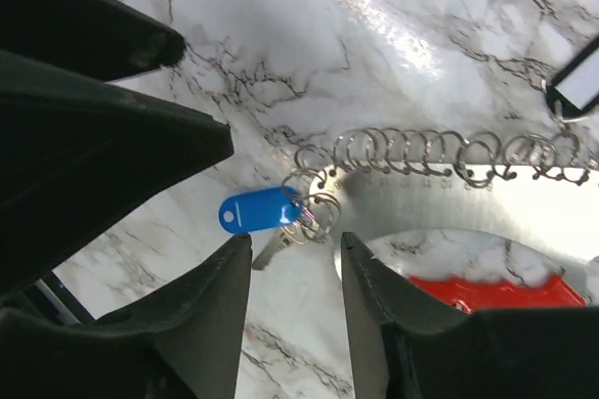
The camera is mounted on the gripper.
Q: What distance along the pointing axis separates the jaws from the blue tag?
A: 5.5cm.
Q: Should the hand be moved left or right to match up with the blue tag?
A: Left!
